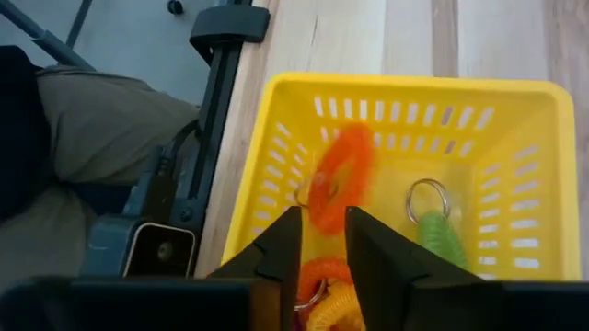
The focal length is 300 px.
Query: To reach the yellow basket near column 475, row 133, which way would the orange coil near column 351, row 150 need to slide across the image, right or left?
Result: Right.
Query: Holding the gripper in place, would the green coil near column 438, row 239 need a rightward shift to come in line with it? True or false?
Result: False.
Query: To bring the yellow basket near column 475, row 133 over to the green coil near column 438, row 239, does the robot need to move it down or up in the image?
Result: Down.
